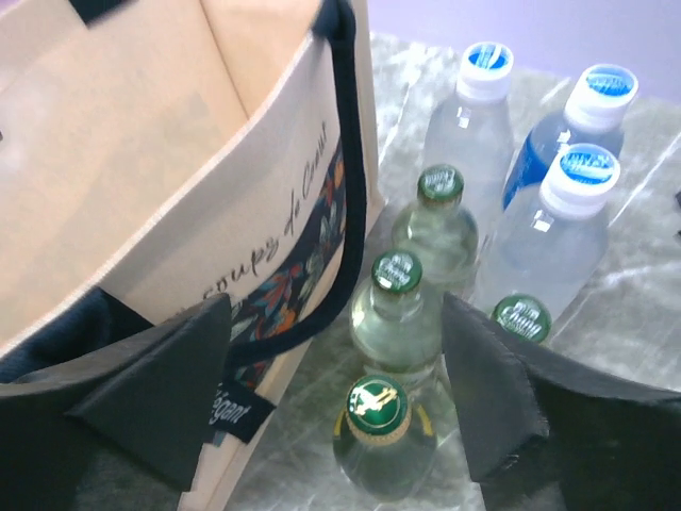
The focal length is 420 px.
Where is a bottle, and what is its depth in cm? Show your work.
Location: (547, 245)
Endpoints: (508, 209), (598, 263)
Apparent size = √((598 - 508)² + (263 - 209)²) = 105 px
Real size ≈ 5.7 cm
Depth = focal length · real size / apparent size = 420 · 5.7 / 105 = 22.8 cm
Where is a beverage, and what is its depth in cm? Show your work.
Location: (433, 228)
Endpoints: (395, 223), (477, 232)
Apparent size = √((477 - 395)² + (232 - 223)²) = 82 px
Real size ≈ 5.6 cm
Depth = focal length · real size / apparent size = 420 · 5.6 / 82 = 28.7 cm
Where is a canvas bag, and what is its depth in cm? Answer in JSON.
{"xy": [75, 234], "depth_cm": 29.2}
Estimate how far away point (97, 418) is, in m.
0.073
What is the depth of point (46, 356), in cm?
12.5
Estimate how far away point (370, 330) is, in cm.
25.8
